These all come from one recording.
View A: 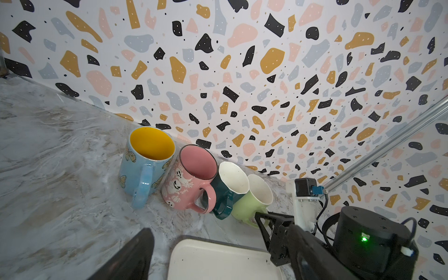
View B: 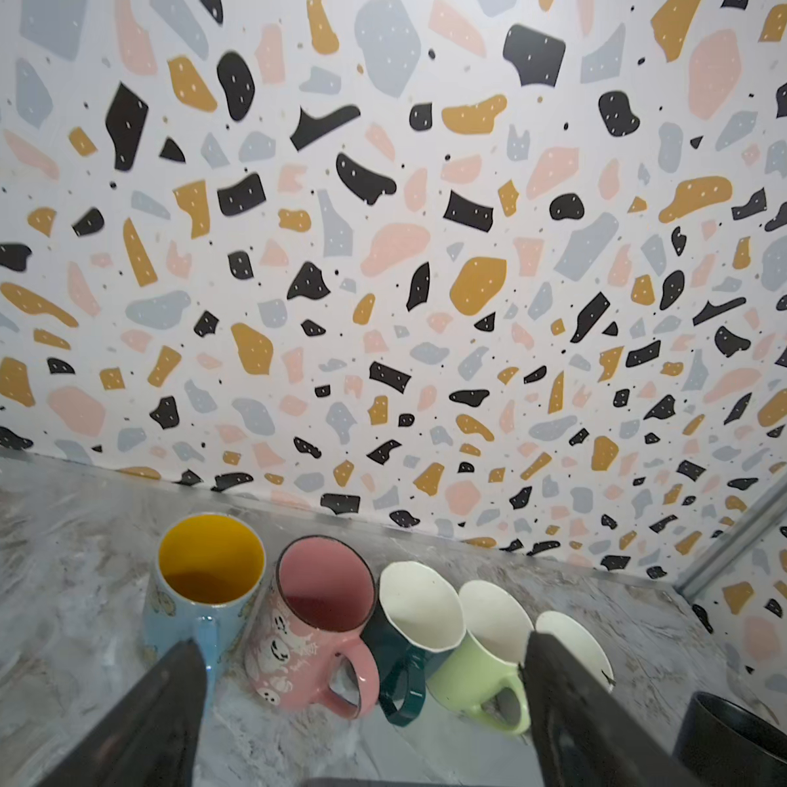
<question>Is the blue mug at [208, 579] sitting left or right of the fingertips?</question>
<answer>Left.</answer>
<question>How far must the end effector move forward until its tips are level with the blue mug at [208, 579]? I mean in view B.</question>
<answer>23.1 cm.</answer>
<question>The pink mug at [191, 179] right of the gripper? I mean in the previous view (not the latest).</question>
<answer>No.</answer>
